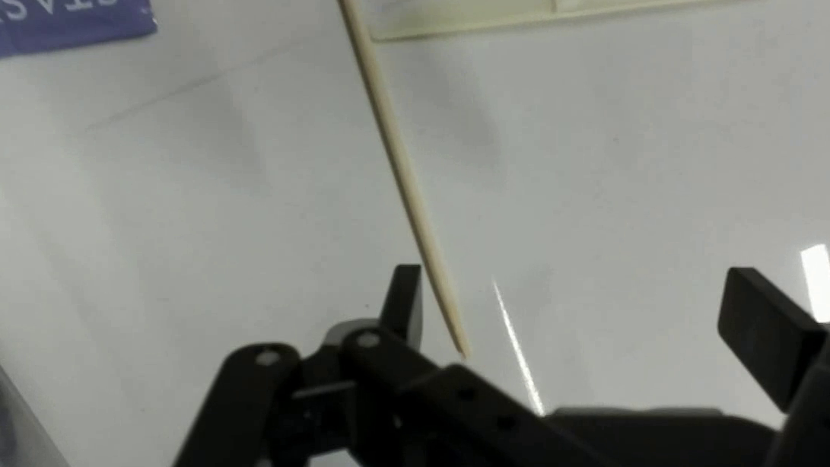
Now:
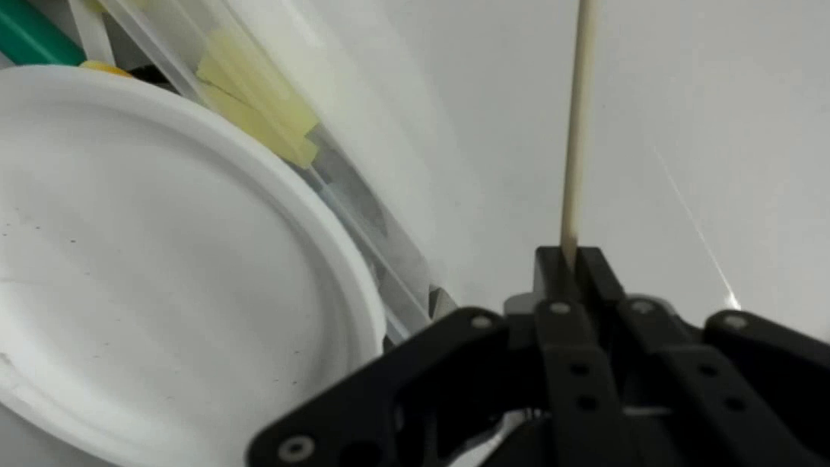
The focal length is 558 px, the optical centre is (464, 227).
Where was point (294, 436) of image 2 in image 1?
on the gripper
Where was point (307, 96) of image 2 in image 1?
out of view
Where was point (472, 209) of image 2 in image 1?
[170, 417]
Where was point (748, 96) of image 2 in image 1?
[547, 318]
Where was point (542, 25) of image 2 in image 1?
[292, 187]
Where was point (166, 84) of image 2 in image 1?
out of view
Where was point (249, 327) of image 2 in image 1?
out of view
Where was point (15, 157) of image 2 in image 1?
out of view
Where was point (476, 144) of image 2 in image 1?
[185, 327]
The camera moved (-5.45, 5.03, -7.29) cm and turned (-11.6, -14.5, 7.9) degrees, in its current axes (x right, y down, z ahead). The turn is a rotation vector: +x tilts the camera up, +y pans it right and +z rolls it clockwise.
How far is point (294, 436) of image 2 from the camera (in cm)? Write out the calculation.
Match in image 1: it moves with the camera, so can't triangulate
Depth ~ 8.7 cm
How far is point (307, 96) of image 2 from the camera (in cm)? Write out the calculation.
Match in image 1: out of view, so can't triangulate
Depth ~ 31.4 cm
